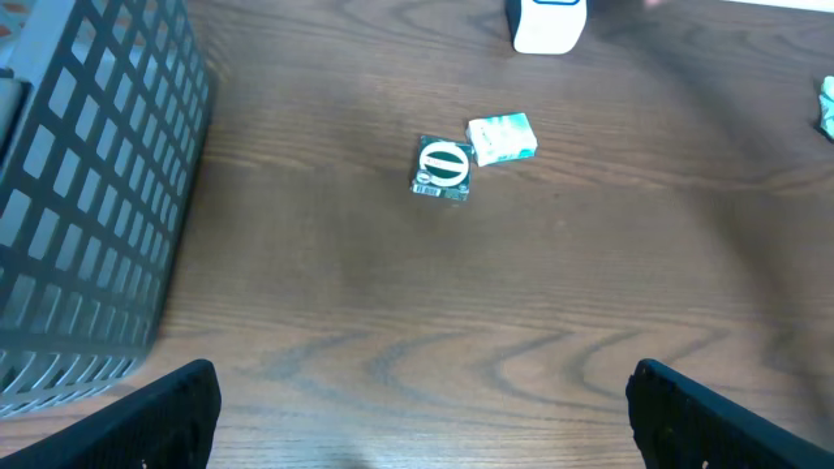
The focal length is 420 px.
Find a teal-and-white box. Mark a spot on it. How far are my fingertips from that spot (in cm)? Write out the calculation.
Where the fingertips would meet: pixel (416, 385), depth: about 9.5 cm
Teal-and-white box: pixel (502, 137), depth: about 49.3 cm
Forward = object depth - fingertip depth = 49.3 - 9.5 = 39.8 cm
Right of the fingertips: about 9.6 cm
Down from the fingertips: about -14.8 cm
Straight-line distance = sqrt(forward^2 + right^2 + down^2) = sqrt(39.8^2 + 9.6^2 + (-14.8)^2) = 43.5 cm
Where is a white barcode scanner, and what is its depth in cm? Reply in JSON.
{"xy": [545, 20], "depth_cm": 53.7}
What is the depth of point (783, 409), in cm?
46.1
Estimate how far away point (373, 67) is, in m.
0.540
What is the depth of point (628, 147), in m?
0.551
